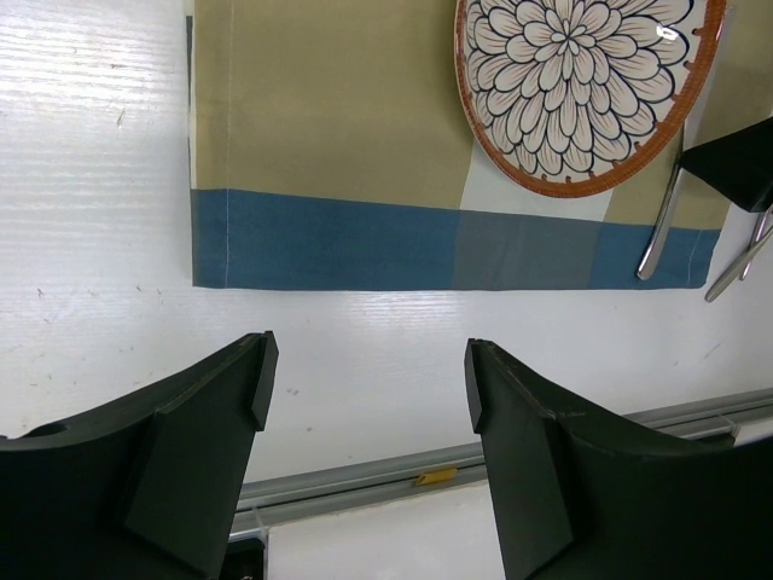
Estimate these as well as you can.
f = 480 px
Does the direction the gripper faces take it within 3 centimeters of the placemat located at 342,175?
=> No
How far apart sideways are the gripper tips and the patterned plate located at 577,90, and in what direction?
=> Right 13.9 centimeters
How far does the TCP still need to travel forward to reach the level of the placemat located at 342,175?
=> Around 16.9 centimeters
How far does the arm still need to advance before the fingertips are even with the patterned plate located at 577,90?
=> Around 24.3 centimeters
